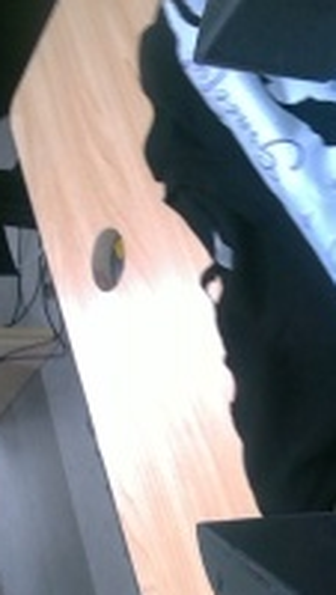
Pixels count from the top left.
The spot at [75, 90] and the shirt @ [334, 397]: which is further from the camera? The spot at [75, 90].
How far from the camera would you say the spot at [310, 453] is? Approximately 0.299 metres.
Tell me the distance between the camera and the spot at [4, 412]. Approximately 2.062 metres.
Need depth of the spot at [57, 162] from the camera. Approximately 0.588 metres.
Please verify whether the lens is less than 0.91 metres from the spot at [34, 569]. No.
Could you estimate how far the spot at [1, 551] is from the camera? Approximately 2.026 metres.
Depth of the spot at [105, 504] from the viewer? Approximately 1.560 metres.
